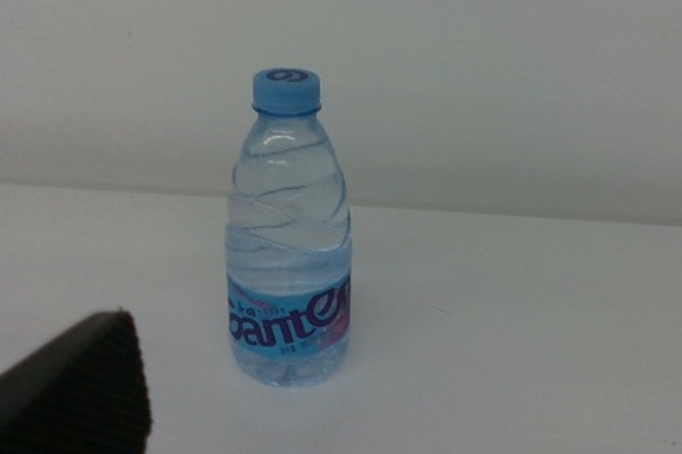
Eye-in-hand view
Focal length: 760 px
Ignoring sideways offset, the bottle is ahead of the fingertips along the tool axis by 231 mm.
To line the gripper up with the bottle, it needs to move 67 mm to the left.
